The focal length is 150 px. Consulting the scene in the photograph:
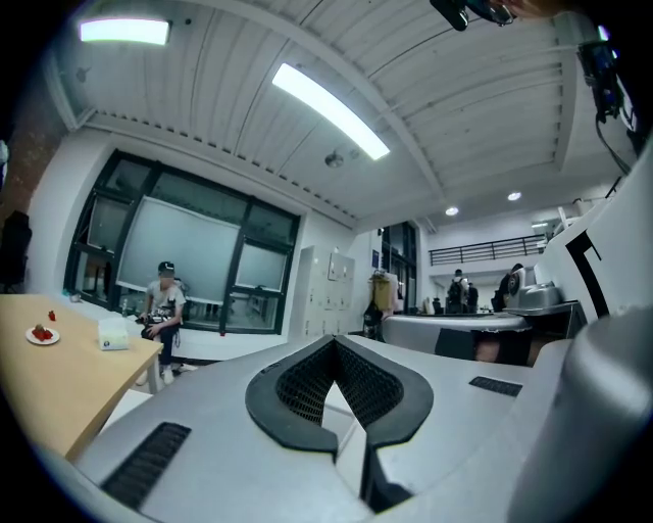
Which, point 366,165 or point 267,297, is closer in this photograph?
point 366,165

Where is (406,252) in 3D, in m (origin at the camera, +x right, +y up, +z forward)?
(3.008, 0.295, 5.713)

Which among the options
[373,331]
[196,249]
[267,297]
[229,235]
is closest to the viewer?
[196,249]

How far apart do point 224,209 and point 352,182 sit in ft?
6.509

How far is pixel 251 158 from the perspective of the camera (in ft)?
5.938

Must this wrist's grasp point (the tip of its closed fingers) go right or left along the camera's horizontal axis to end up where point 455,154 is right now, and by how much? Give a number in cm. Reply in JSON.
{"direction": "right", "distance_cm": 146.6}

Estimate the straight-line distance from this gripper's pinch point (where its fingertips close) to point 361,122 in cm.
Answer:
145.0

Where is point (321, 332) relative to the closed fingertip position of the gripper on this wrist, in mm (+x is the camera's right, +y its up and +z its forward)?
(-124, -956, 1927)

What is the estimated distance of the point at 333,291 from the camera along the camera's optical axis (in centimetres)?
224.8

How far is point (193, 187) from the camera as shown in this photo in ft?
5.625

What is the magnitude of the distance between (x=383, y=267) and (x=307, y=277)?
118.72 inches

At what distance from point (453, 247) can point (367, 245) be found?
16.897 feet

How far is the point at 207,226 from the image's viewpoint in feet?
6.015

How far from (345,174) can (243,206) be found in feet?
5.446

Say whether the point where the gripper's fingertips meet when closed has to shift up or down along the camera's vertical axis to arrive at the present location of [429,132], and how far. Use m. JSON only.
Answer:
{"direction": "up", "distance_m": 1.382}

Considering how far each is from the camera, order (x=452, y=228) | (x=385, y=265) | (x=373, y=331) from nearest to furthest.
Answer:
(x=373, y=331)
(x=385, y=265)
(x=452, y=228)

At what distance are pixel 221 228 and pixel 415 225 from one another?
6983 mm

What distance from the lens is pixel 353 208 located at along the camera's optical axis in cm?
285.8

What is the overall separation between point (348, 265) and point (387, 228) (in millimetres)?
2939

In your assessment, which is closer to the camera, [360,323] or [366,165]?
[366,165]

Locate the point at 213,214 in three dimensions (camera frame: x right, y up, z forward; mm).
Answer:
(-1716, 684, 1912)

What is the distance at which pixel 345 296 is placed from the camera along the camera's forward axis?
94.13 inches

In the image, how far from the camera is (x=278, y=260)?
2.503 metres

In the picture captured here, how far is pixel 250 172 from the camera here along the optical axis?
6.259ft

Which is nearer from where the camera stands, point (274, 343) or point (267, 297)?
point (274, 343)

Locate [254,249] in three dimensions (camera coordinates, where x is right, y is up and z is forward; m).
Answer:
(-1.181, 0.165, 2.265)

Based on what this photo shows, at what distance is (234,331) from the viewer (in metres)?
1.874
